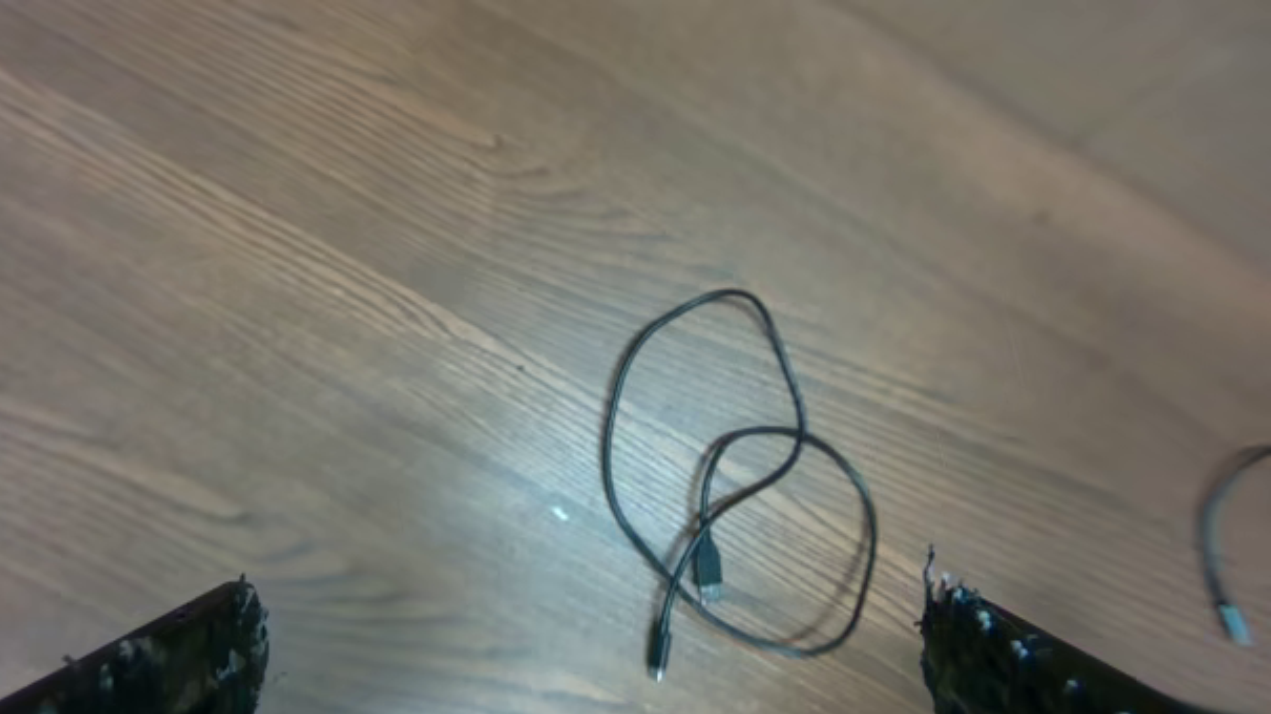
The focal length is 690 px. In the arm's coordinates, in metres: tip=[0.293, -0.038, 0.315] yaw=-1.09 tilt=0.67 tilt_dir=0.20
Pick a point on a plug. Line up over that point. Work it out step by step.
Plug: at (709, 555)
Going straight down, the gripper lands at: (482, 529)
Gap right in the image ≈ 0.144 m
Gap up in the image ≈ -0.015 m
Image right, in the arm's axes = (cos(yaw), sin(yaw)) = (cos(-1.09), sin(-1.09)) = (0.462, -0.887)
Image up, in the arm's axes = (-sin(yaw), cos(yaw)) = (0.887, 0.462)
Move = gap right * image right + gap up * image up = 0.144 * (0.462, -0.887) + (-0.015) * (0.887, 0.462) = (0.053, -0.135) m
Goal = tip + move = (0.293, -0.038) + (0.053, -0.135) = (0.346, -0.173) m
Length of the move = sqrt(0.053^2 + (-0.135)^2) = 0.145 m
Lined up before the move (within 0.02 m)? 0.145 >= 0.02, so no
